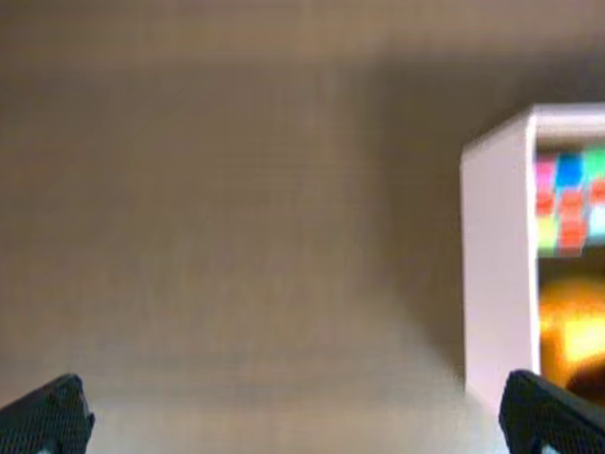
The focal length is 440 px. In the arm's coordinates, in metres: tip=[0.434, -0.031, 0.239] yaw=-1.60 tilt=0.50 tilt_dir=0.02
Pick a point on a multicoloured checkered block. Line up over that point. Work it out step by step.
Multicoloured checkered block: at (602, 185)
Spot straight below the gripper: (306, 298)
Offset right in the picture ≈ 0.195 m
Offset up in the picture ≈ 0.082 m
Picture right, in the arm's axes = (cos(yaw), sin(yaw)) = (cos(-1.60), sin(-1.60)) = (-0.029, -1.000)
Picture up, in the arm's axes = (-sin(yaw), cos(yaw)) = (1.000, -0.029)
Move = offset right × picture right + offset up × picture up = 0.195 × (-0.029, -1.000) + 0.082 × (1.000, -0.029) = (0.076, -0.197) m
Target = tip + move = (0.434, -0.031) + (0.076, -0.197) = (0.510, -0.228) m
Length of the move = √(0.076² + (-0.197)²) = 0.211 m
Lined up already (within 0.02 m)? 0.211 ≥ 0.02, so no
